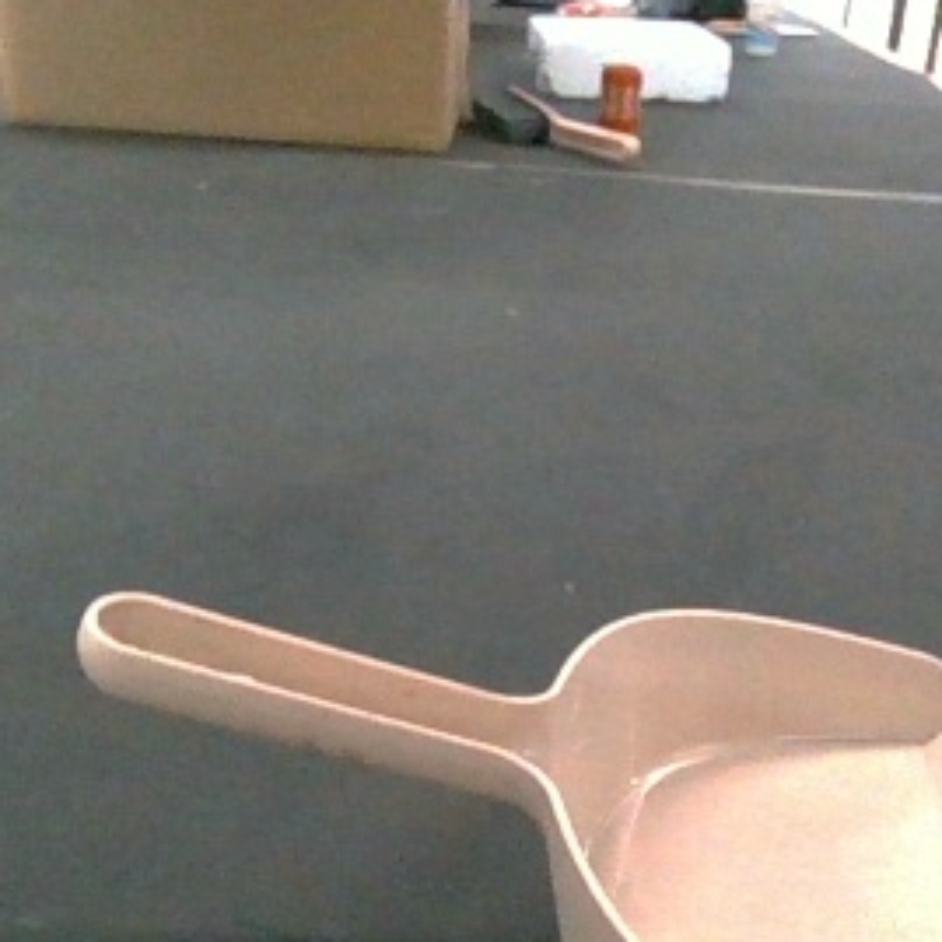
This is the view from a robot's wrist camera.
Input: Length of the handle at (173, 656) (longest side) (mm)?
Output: 119
